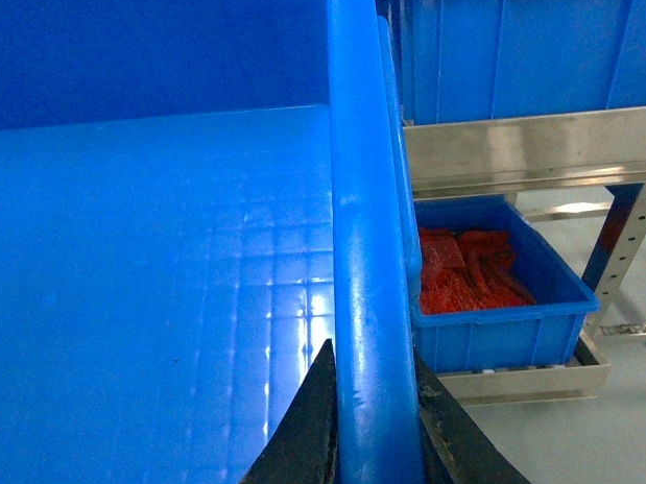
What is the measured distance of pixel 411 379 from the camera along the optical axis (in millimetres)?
79

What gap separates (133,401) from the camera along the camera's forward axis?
0.757ft

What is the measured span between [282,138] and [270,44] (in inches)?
2.49

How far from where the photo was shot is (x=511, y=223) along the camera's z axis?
115.8cm

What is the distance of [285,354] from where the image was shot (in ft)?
0.77

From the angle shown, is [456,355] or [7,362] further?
[456,355]

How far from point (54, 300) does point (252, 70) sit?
199 mm

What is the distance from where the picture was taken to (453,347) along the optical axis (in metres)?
0.87

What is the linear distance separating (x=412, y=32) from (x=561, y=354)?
0.76m

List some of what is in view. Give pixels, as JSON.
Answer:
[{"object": "steel rail", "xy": [528, 150]}]

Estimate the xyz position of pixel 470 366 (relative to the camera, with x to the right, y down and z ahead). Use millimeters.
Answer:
(324, 275, 907)

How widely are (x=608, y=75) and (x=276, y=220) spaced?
1.456 feet

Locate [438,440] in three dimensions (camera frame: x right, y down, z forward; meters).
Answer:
(0.020, 0.034, 0.070)

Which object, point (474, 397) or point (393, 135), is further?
point (474, 397)

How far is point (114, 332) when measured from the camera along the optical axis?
250 mm

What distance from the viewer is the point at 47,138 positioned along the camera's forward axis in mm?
324

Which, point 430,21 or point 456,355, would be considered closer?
point 430,21

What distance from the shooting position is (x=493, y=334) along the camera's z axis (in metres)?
0.85
